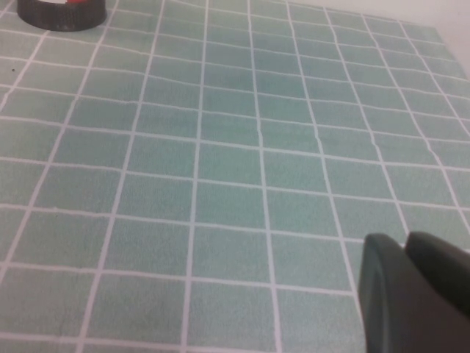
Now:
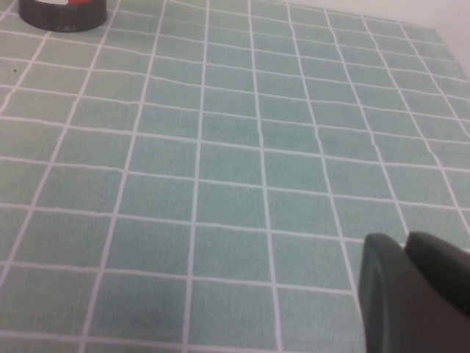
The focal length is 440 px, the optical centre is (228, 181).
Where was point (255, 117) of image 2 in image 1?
[254, 116]
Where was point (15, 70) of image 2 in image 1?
[13, 70]
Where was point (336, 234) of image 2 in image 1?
[336, 235]
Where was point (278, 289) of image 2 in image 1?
[278, 290]
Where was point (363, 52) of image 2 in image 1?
[363, 51]
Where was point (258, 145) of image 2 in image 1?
[257, 144]
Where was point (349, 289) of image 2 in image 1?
[349, 290]
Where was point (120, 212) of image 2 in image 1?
[118, 212]
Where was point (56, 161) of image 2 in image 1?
[53, 161]
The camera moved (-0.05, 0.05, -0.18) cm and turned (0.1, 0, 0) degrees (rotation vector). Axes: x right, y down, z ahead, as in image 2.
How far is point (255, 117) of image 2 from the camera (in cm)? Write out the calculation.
In image 1: (254, 116)
Lens distortion: small
Corrected for the turn = (254, 116) rotated by (-0.1, 0, 0) degrees = (254, 117)
Parallax in x = 254 - 255 = -1 px, too small to triangulate
Estimated depth ≈ 35.5 cm
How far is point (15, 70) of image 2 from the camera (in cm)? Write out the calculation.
In image 1: (13, 70)
Lens distortion: small
Corrected for the turn = (13, 70) rotated by (-0.1, 0, 0) degrees = (13, 71)
Parallax in x = 13 - 15 = -2 px, too small to triangulate
Estimated depth ≈ 34.0 cm
